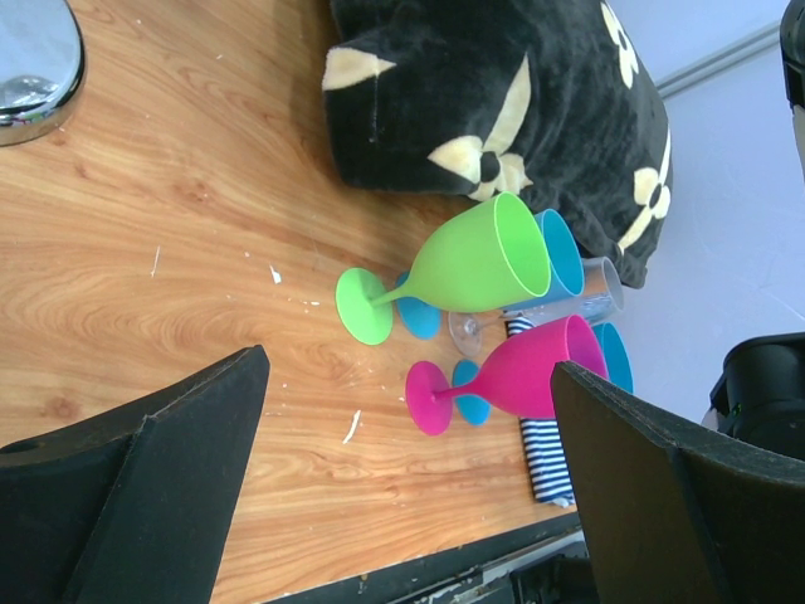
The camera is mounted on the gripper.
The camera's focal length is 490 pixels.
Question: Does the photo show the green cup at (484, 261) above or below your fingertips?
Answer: In the photo, the green cup at (484, 261) is above the fingertips.

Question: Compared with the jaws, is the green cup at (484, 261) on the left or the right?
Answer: Pretty sure it's right.

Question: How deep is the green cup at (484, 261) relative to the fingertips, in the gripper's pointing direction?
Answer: 0.162 m ahead.

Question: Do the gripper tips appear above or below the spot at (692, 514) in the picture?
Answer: The gripper tips appear above the spot at (692, 514) in the picture.

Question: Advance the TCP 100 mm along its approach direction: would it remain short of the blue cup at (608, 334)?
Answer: Yep

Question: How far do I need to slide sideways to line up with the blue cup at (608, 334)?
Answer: From here, 0.194 m right.

